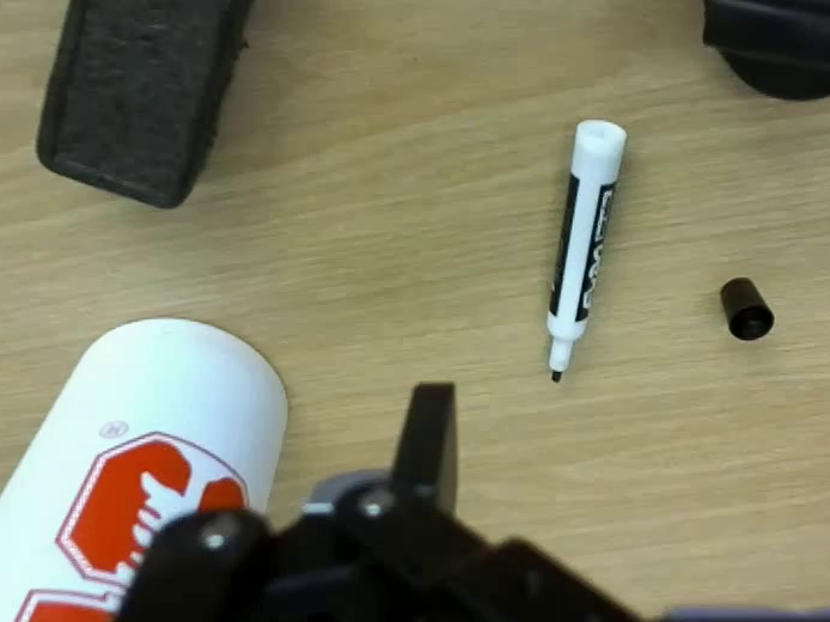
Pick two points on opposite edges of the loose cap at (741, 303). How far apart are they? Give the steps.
Real size ≈ 2.9 cm
Endpoints: (730, 280), (759, 339)
Size in pixels = √((759 - 730)² + (339 - 280)²) = 66 px
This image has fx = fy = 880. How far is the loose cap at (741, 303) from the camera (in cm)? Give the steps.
Depth = focal length × real size / size in pixels = 880 × 2.9 / 66 = 38.7 cm
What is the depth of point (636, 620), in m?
0.088
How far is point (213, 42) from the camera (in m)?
0.276
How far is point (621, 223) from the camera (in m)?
0.355
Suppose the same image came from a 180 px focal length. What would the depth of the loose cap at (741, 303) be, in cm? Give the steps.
Depth = focal length × real size / size in pixels = 180 × 2.9 / 66 = 7.9 cm
